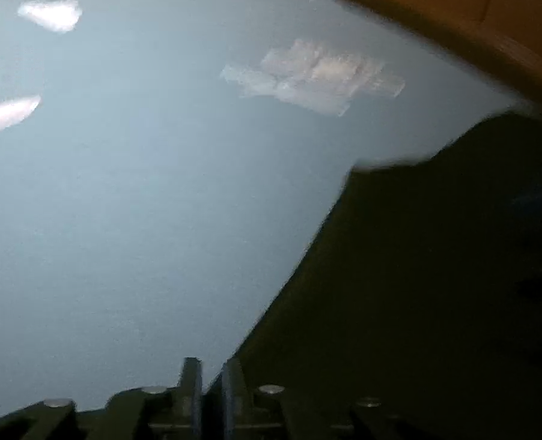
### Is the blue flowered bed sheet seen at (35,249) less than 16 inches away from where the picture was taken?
Yes

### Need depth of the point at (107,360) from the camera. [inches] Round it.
7 inches

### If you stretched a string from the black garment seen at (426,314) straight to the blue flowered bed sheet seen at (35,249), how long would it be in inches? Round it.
9 inches

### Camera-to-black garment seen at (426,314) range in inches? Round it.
10 inches

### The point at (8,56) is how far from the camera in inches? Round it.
15 inches

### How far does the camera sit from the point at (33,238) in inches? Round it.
9 inches

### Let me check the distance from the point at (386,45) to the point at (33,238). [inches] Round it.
22 inches

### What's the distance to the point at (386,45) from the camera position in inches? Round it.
24 inches

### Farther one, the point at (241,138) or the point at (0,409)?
The point at (241,138)

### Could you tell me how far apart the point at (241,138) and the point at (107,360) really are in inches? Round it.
8 inches

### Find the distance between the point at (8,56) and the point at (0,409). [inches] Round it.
15 inches

